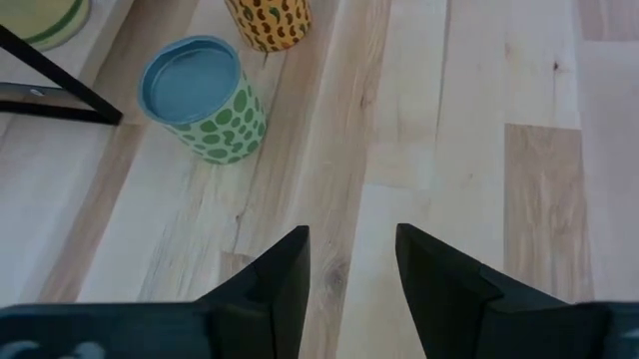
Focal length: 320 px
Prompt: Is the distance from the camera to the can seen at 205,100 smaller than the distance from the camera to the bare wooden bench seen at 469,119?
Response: yes

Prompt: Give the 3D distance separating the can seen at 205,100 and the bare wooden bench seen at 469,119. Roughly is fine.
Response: 7 inches

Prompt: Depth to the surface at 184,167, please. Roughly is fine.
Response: 9 inches

